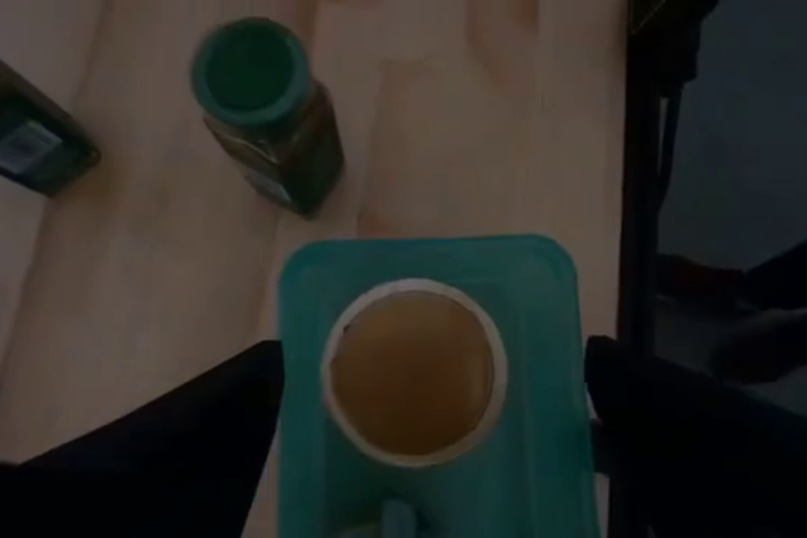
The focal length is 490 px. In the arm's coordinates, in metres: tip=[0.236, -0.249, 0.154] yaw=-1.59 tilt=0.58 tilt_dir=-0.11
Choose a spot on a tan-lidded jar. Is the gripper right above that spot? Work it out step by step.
Tan-lidded jar: pixel (411, 372)
Going straight down, the gripper lands at: (414, 366)
Gap right in the picture ≈ -0.001 m
Gap up in the picture ≈ -0.002 m
Picture right, in the arm's axes = (cos(yaw), sin(yaw)) = (cos(-1.59), sin(-1.59)) = (-0.019, -1.000)
Picture up, in the arm's axes = (-sin(yaw), cos(yaw)) = (1.000, -0.019)
Move = gap right × picture right + gap up × picture up = -0.001 × (-0.019, -1.000) + (-0.002) × (1.000, -0.019) = (-0.002, 0.001) m
Target = tip + move = (0.236, -0.249) + (-0.002, 0.001) = (0.234, -0.248) m
Distance to move = √((-0.002)² + 0.001²) = 0.002 m
Lined up (within 0.02 m)? 0.002 < 0.02, so yes
